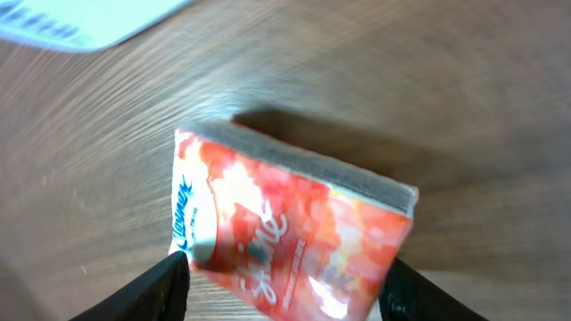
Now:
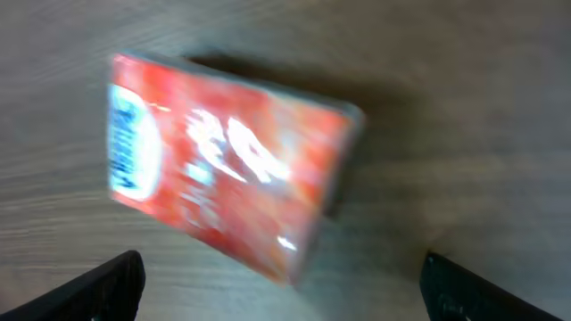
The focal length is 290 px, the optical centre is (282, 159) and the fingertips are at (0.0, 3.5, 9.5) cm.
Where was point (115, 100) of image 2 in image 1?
[178, 175]
